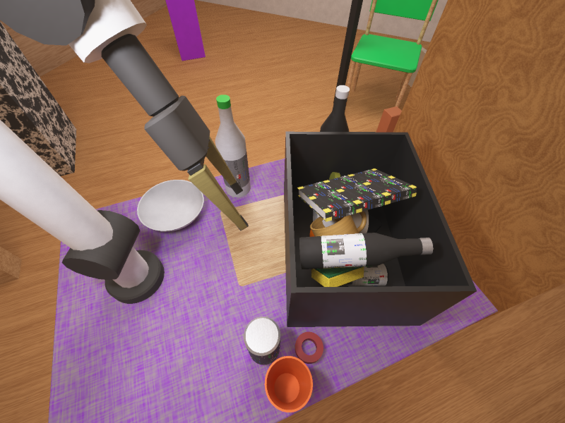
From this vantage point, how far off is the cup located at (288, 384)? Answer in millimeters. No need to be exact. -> It's roughly 552 millimeters from the lens.
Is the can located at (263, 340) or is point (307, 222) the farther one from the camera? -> Point (307, 222) sits farther back.
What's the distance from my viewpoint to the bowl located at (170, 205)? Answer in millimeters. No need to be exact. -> The bowl located at (170, 205) sits about 807 millimeters away.
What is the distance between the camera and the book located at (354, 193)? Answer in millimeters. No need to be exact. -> About 569 millimeters from the camera.
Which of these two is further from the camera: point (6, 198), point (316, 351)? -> I think point (316, 351).
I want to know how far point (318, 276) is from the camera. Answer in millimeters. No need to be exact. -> About 577 millimeters.
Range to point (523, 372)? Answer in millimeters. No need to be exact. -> 1203 millimeters, roughly.
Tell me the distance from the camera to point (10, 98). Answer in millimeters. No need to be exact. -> Maybe 1403 millimeters.
